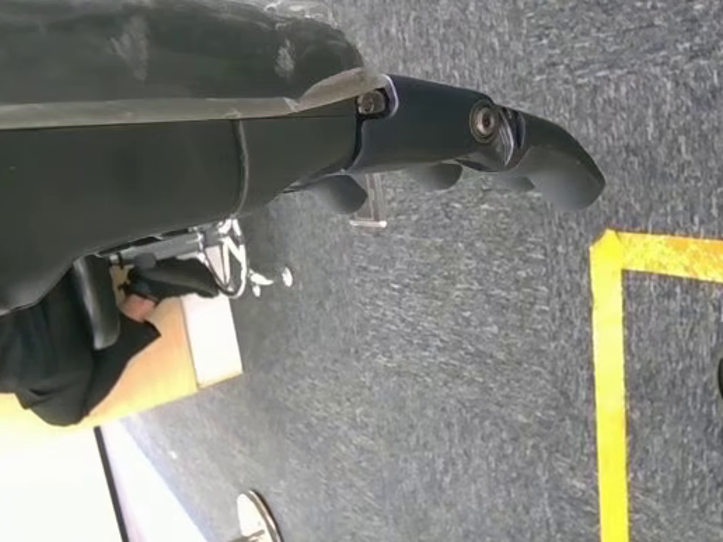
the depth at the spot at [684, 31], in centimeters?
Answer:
19 cm
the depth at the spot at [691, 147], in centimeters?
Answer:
19 cm
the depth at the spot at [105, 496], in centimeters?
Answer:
108 cm
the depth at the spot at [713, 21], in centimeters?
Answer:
18 cm
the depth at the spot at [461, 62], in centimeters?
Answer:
27 cm
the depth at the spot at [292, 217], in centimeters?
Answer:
43 cm
